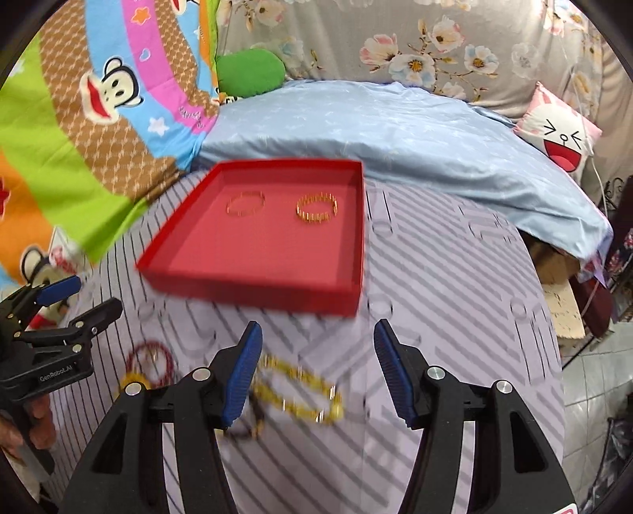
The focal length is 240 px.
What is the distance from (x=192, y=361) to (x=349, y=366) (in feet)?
0.488

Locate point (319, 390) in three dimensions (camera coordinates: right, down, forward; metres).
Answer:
(0.002, 0.103, 0.186)

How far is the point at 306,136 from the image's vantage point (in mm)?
459

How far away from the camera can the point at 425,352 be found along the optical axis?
200 mm

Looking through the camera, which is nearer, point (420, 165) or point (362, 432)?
point (362, 432)

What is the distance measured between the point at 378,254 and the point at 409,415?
231 mm

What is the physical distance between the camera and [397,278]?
257mm

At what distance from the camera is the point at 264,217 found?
13.20 inches

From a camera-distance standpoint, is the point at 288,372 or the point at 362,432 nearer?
the point at 362,432

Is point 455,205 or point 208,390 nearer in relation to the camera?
point 208,390

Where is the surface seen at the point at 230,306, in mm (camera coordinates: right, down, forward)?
(-91, 42, 242)

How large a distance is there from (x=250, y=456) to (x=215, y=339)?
116 mm

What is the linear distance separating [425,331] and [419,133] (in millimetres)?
492

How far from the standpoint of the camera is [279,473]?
138 millimetres

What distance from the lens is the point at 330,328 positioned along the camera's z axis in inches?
8.75

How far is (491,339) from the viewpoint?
0.197 m

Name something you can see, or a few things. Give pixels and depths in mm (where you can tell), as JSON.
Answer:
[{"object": "red tray", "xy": [253, 290], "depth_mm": 210}, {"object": "light blue pillow", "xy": [396, 130], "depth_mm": 498}, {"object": "pink cartoon cushion", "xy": [561, 134]}, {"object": "thin gold bangle", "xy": [245, 203]}, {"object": "ridged gold bangle", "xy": [317, 208]}, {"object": "dark red bead bracelet", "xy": [152, 362]}]

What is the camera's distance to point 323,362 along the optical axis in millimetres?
202
